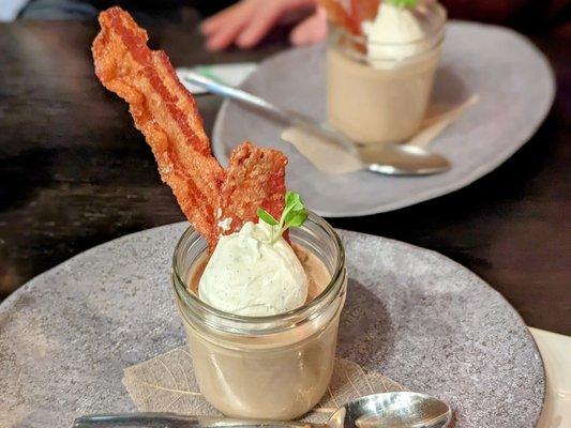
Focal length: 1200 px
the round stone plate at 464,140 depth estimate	734 mm
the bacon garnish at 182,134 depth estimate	520 mm
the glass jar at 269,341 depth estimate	491 mm
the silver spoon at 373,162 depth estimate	708 mm
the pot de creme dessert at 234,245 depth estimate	497 mm
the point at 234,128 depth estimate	742 mm
